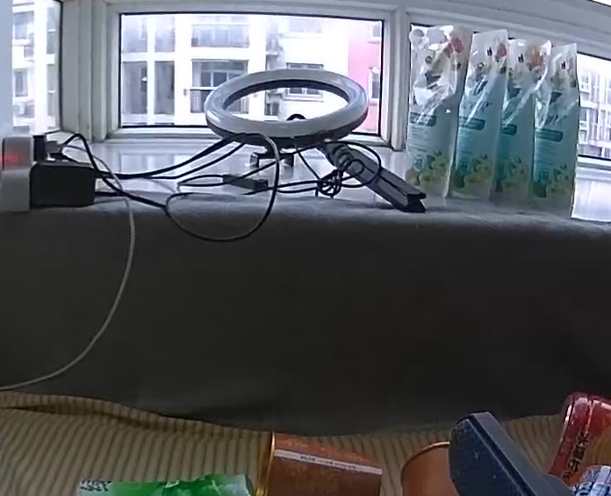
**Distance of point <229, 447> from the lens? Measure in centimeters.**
46.6

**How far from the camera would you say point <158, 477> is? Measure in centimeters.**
40.9

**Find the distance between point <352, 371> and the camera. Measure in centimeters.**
53.1

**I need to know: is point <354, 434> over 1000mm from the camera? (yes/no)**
no

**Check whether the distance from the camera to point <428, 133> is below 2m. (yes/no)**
yes

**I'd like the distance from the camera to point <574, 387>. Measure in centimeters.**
57.0

